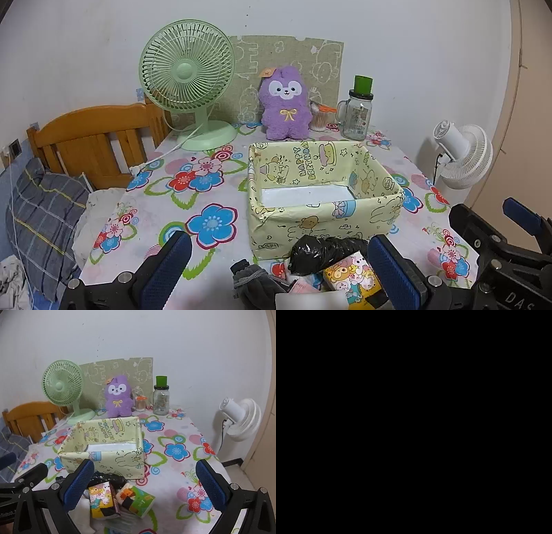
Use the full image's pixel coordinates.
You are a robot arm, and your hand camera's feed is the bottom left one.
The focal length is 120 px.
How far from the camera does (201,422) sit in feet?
2.494

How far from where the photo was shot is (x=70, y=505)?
0.187 ft

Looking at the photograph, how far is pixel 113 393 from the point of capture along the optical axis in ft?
1.887

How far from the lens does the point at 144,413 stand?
610 mm

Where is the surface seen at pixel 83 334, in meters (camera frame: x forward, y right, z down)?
(0.507, -0.320, -0.498)

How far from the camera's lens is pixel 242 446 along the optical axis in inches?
34.96

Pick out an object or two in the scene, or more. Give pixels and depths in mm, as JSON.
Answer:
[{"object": "yellow cartoon-print box", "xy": [104, 447], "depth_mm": 374}, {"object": "white floor fan", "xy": [238, 418], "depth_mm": 523}, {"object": "green tissue pack", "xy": [138, 499], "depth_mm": 203}, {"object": "yellow cartoon tissue pack", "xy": [102, 499], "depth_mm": 191}]

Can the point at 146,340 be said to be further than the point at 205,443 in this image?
Yes

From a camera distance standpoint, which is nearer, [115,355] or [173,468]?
[173,468]

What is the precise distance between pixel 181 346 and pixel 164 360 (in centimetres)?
13.7

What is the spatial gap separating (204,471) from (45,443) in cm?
57.4

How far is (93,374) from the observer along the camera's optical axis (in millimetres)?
628

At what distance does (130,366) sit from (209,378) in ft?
1.560

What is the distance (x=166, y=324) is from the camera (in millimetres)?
491

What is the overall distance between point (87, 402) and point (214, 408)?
0.838m

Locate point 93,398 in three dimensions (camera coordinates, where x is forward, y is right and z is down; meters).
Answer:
(0.692, -0.267, -0.144)

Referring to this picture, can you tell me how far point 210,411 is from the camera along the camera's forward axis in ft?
2.369

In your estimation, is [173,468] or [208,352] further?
[208,352]
